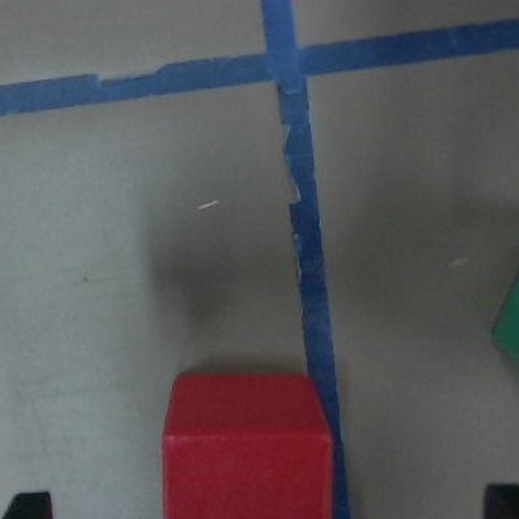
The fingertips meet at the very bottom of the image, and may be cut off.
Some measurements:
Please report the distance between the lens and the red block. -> 8.0 in
